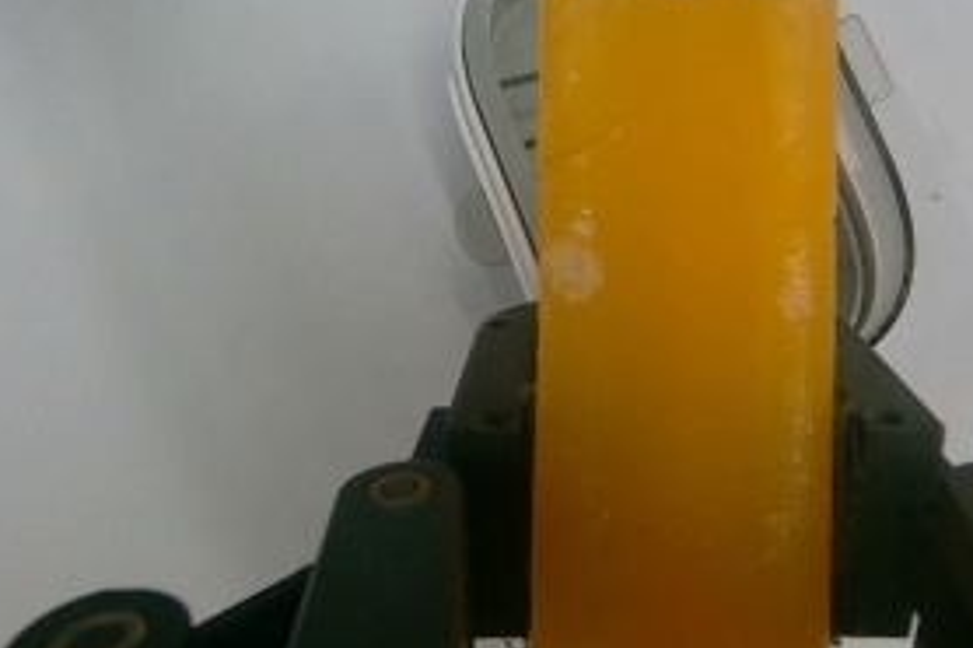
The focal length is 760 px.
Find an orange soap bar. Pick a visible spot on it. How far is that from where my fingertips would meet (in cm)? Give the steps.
Where the fingertips would meet: at (653, 366), depth ≈ 11.2 cm
Orange soap bar: at (691, 61), depth ≈ 7.1 cm
Ahead = object depth − fingertip depth = 7.1 − 11.2 = -4.1 cm
Right of the fingertips ≈ 0.0 cm
Down from the fingertips ≈ -3.1 cm
Distance = √(ahead² + right² + down²) = √((-4.1)² + 0.0² + (-3.1)²) = 5.1 cm
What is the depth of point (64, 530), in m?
0.215
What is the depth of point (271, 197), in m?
0.224
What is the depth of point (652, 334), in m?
0.073
